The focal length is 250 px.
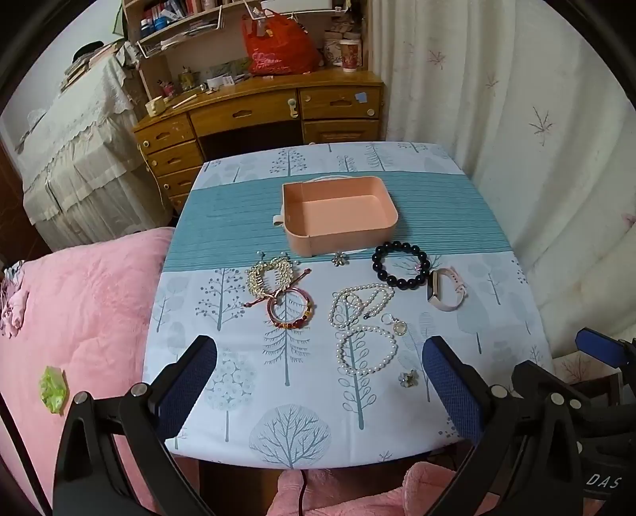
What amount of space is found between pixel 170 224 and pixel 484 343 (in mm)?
1562

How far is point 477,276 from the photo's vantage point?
0.34m

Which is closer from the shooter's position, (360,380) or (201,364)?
(201,364)

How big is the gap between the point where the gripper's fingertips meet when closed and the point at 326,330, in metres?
0.19

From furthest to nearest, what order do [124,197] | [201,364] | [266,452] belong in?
[124,197], [266,452], [201,364]

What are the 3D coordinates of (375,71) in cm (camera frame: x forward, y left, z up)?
(81.3, -26.4, 89.4)

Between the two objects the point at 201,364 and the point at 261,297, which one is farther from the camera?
the point at 261,297

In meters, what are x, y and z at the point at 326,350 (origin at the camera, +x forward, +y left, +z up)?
(0.299, -0.013, -0.103)

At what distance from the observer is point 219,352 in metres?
0.30

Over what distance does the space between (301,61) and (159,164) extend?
33.54 inches

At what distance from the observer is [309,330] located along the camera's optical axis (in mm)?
314

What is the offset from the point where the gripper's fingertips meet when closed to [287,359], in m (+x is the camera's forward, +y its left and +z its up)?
(0.165, 0.037, -0.080)

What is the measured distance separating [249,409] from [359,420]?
0.14 meters

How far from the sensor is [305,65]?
2.683 ft

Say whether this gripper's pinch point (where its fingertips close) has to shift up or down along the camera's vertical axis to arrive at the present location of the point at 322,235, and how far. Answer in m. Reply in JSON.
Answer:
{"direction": "up", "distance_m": 0.082}

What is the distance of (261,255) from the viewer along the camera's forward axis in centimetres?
38.5

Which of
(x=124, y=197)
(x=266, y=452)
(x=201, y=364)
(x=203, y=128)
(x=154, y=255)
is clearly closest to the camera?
(x=201, y=364)

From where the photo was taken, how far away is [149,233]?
0.63 meters

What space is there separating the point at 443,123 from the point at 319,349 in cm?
65.9

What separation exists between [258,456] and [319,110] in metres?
1.08

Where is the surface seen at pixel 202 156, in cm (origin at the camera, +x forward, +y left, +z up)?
(99.4, 54.8, 54.2)

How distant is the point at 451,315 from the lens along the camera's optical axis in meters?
0.31

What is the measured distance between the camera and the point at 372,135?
95.3 centimetres

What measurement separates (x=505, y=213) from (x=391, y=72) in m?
0.69

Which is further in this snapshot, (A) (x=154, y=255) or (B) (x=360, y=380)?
(A) (x=154, y=255)

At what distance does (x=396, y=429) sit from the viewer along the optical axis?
0.773ft

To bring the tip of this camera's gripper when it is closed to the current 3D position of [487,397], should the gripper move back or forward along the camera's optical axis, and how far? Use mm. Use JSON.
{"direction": "back", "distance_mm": 70}
